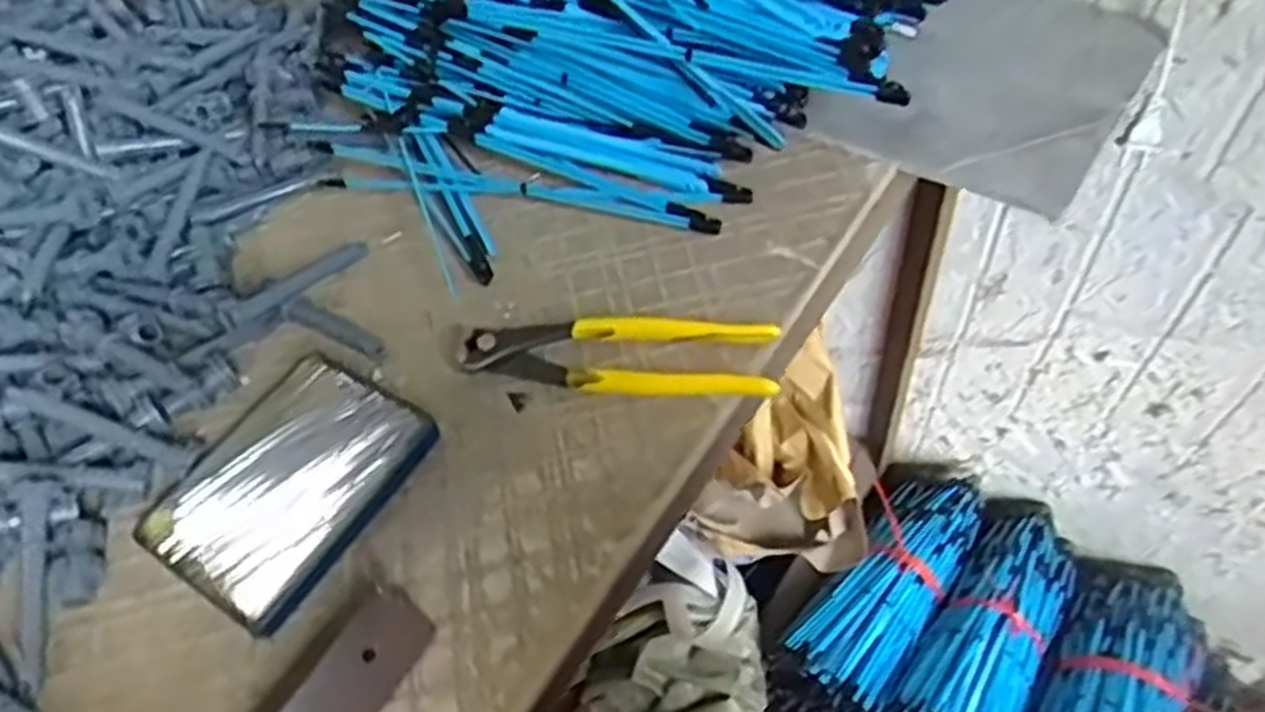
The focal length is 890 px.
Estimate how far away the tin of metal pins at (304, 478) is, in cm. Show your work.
Opposite edges: (374, 381), (194, 590)
True span parallel to the image plane ≈ 13.8 cm
Span in the image = √((374 - 194)² + (590 - 381)²) = 276 px
Distance from the camera = focal length × true span / span in the image = 890 × 13.8 / 276 = 44.5 cm
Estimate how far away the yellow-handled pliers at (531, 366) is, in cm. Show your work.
Opposite edges: (464, 336), (772, 340)
True span parallel to the image plane ≈ 16.4 cm
Span in the image = √((772 - 464)² + (340 - 336)²) = 308 px
Distance from the camera = focal length × true span / span in the image = 890 × 16.4 / 308 = 47.4 cm
